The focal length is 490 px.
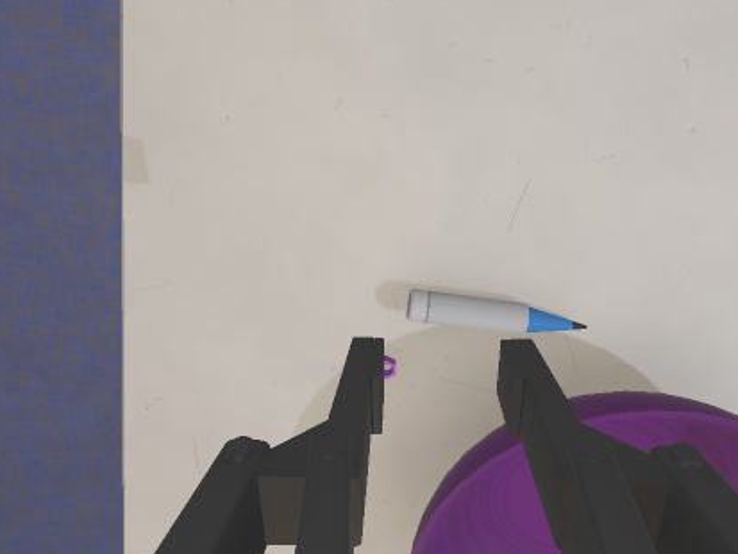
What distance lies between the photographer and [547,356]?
0.25 m

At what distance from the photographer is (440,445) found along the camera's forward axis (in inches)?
10.71

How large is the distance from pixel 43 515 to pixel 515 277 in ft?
5.66

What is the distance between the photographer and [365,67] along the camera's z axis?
0.645ft

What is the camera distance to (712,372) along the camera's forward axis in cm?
24.8

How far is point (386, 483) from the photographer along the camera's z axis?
0.28 m

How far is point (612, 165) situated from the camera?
0.682 feet

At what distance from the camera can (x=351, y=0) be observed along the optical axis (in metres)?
0.19

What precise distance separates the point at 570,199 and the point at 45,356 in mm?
1391

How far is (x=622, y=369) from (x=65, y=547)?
179.0cm

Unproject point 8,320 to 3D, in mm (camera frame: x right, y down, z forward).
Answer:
(-858, 102, 1229)

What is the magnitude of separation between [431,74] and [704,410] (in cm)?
17.4

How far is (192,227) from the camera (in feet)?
0.74

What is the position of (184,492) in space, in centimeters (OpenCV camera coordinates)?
(-10.3, 12.1, 29.1)
